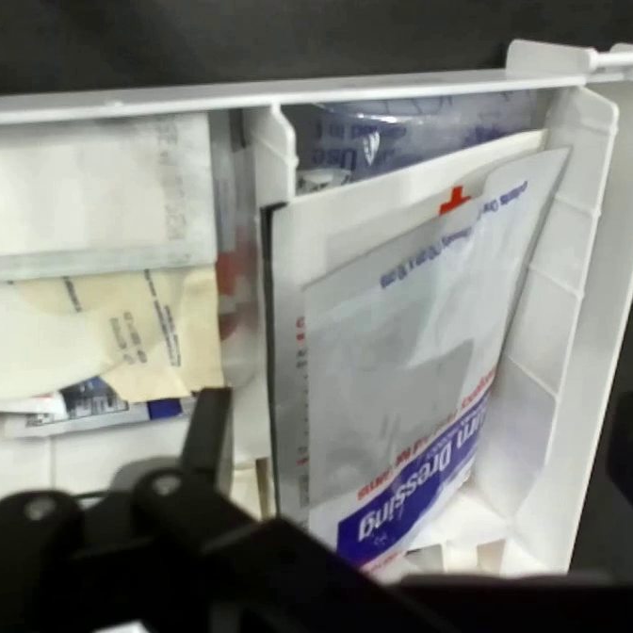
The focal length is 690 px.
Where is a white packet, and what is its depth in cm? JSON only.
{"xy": [390, 406], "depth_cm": 20.6}
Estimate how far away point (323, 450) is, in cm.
20.4
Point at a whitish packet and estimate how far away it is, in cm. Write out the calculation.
Location: (32, 202)
Endpoints: (27, 125), (39, 277)
Span in pixels = √((39 - 27)² + (277 - 125)²) = 152 px
True span ≈ 3.7 cm
Depth = focal length × true span / span in pixels = 690 × 3.7 / 152 = 16.8 cm
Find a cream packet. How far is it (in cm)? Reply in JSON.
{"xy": [173, 331], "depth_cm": 19.4}
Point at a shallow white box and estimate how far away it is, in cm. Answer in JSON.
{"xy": [616, 236], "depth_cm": 22.7}
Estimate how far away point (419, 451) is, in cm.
21.2
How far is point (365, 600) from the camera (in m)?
0.082
